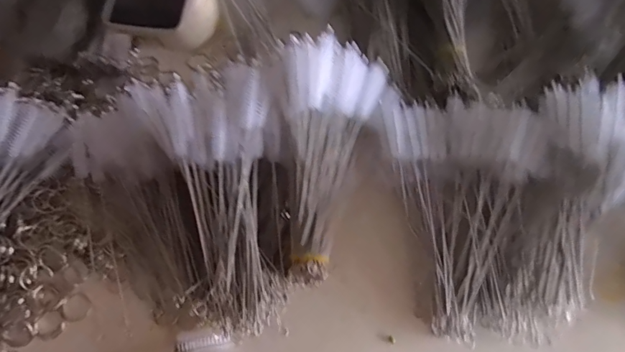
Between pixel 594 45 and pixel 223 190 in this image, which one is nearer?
pixel 223 190

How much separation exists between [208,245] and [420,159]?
8.24 inches

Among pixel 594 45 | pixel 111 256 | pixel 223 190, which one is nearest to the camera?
pixel 223 190

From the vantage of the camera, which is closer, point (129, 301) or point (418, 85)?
point (129, 301)

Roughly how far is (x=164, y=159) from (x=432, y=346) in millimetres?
304

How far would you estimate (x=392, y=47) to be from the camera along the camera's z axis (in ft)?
1.512

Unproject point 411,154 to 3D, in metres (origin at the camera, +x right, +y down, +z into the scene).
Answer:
(0.094, -0.020, 0.398)

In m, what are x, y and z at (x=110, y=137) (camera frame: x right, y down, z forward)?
(-0.199, -0.038, 0.414)

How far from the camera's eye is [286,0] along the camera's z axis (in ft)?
1.638

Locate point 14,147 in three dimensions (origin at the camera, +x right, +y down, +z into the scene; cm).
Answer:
(-28.4, -2.7, 40.0)

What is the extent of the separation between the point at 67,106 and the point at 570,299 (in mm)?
516

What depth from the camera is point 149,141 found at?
0.396 metres

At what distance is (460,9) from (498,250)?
253 mm

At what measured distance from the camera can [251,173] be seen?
361 mm

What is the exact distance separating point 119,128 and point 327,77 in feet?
0.694

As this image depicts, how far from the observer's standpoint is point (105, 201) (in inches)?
16.16

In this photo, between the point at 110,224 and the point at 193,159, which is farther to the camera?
the point at 110,224

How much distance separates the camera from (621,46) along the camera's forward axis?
1.439 feet

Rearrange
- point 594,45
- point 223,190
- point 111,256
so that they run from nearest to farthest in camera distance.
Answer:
point 223,190 → point 111,256 → point 594,45

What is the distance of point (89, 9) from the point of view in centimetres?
48.2

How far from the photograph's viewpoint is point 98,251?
0.391m

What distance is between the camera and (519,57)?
462mm

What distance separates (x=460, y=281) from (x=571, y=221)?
0.378ft
